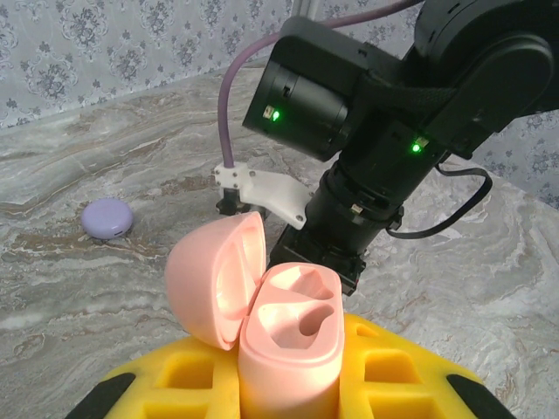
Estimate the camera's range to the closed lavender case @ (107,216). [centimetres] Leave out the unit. 35.6
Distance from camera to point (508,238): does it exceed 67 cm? No
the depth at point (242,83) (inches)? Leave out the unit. 25.7
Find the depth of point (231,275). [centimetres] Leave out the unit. 7.2
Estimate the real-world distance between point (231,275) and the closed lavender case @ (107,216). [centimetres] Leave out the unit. 33.3
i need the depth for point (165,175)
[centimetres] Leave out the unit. 44.2
